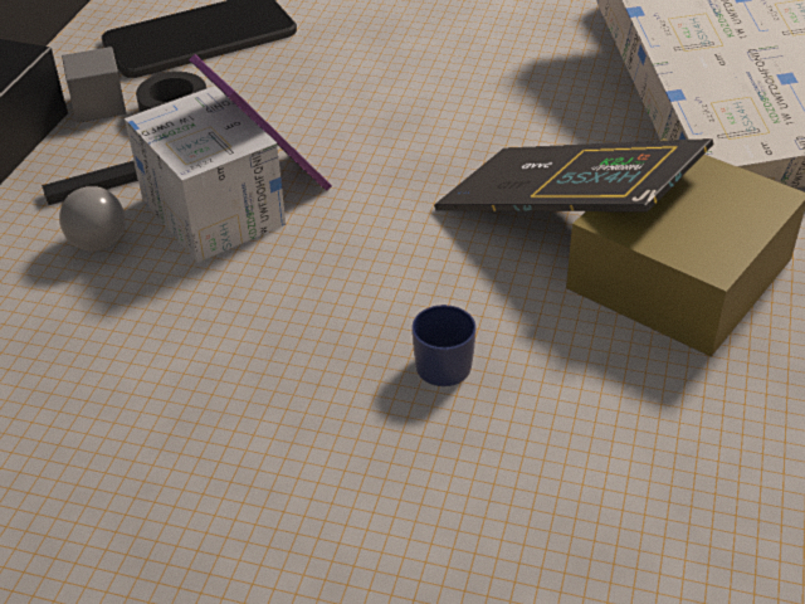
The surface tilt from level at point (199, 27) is 0°.
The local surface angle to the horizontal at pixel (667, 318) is 90°.
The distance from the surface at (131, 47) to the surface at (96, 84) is 8.8 cm.
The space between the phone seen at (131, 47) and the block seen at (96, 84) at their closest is 1.4 cm.
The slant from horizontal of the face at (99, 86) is 90°.
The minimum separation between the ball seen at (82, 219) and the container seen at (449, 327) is 20.6 cm.
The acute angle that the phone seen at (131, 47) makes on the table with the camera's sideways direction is 27°.
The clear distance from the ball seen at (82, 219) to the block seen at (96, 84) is 12.3 cm.
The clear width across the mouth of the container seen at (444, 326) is 3.2 cm.
